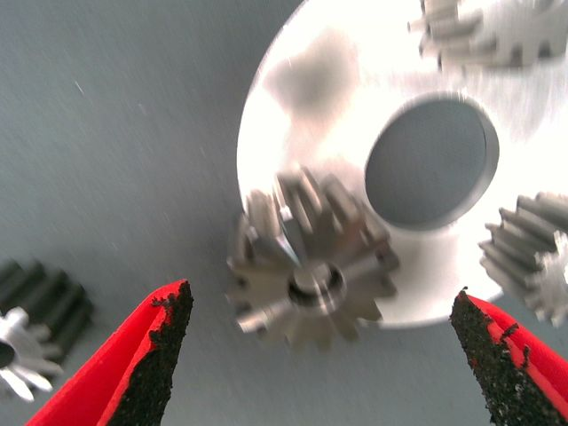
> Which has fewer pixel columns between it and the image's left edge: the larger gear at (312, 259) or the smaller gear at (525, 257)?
the larger gear
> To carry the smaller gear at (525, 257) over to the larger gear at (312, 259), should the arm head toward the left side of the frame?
yes
